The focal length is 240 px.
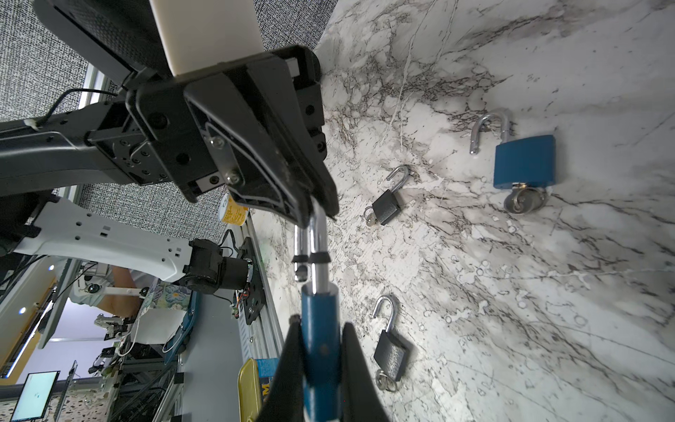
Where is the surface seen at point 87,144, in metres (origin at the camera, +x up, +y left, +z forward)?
(0.046, 0.204, 0.200)

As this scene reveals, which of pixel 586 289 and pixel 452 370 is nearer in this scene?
pixel 586 289

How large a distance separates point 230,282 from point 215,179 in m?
0.40

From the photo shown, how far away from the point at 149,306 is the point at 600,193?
39.76 inches

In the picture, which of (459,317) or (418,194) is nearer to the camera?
(459,317)

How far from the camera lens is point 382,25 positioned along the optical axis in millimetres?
403

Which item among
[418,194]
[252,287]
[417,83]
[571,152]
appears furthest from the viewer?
[252,287]

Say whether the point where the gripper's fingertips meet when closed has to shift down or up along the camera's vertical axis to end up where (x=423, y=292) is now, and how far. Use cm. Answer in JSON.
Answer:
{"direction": "down", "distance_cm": 3.1}

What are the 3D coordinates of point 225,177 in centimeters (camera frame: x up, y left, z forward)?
(1.3, 5.7, 13.2)

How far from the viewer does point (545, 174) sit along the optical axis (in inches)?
6.66

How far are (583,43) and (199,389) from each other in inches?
34.12

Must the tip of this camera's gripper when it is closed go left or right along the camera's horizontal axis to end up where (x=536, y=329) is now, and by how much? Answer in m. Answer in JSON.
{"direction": "right", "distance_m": 0.144}

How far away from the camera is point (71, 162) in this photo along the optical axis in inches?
8.47

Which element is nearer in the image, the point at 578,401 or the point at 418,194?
the point at 578,401

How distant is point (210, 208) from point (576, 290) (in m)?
0.82

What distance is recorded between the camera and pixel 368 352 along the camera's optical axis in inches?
10.04

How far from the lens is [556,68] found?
0.19 m

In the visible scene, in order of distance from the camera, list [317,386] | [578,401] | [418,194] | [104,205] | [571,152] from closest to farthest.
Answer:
[317,386], [578,401], [571,152], [418,194], [104,205]

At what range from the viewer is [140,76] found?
0.538 feet

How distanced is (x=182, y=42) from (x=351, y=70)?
38.7cm

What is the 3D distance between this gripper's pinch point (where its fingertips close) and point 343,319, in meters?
0.22

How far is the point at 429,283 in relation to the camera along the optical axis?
22.5cm

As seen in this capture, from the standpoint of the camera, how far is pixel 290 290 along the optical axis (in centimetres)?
40.4

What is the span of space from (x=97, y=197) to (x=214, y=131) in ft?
2.54

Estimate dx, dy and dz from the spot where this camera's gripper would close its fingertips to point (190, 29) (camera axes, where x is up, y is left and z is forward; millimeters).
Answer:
(125, 62, 14)

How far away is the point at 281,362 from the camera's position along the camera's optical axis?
0.07m

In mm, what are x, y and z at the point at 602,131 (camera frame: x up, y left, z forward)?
(46, -189, 162)
